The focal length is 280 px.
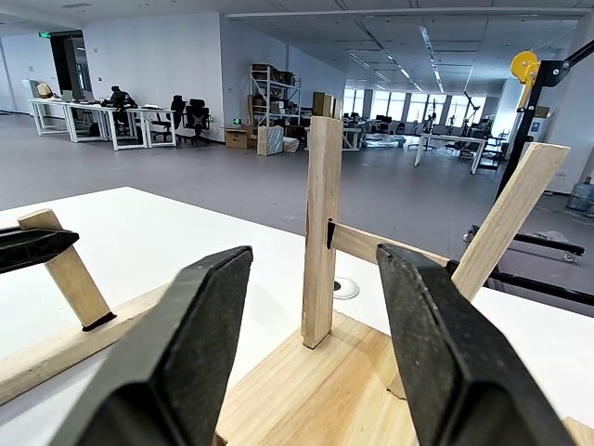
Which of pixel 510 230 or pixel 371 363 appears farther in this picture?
pixel 371 363

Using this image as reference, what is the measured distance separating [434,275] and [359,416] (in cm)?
20.1

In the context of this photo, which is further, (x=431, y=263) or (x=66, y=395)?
(x=66, y=395)

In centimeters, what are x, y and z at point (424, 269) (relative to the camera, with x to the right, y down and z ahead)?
(3.1, 0.8, 7.2)

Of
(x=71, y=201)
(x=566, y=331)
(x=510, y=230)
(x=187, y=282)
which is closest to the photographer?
(x=187, y=282)

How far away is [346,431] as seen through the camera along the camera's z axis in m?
0.210

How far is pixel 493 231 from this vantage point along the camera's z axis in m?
0.177

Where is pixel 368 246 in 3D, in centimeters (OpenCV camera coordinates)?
(5.4, 0.8, 23.7)

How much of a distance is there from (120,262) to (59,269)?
0.212 m

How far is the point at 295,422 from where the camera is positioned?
211 millimetres

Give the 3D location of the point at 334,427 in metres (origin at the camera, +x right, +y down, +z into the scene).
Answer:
(0.023, 0.143, 0.211)

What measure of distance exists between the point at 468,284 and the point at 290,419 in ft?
0.533

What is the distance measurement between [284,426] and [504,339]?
19.8 centimetres

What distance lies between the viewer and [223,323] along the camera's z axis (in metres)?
0.077

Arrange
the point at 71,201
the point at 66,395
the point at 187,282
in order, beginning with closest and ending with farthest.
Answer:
the point at 187,282 → the point at 66,395 → the point at 71,201

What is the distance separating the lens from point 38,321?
32.5 centimetres

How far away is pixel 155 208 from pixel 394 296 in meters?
0.716

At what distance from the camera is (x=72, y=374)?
26.3 cm

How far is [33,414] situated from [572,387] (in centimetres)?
50.3

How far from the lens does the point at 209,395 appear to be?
0.227 ft

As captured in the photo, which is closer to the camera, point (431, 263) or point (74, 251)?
point (431, 263)

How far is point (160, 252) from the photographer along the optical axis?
0.491 meters

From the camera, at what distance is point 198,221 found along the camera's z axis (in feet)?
2.040
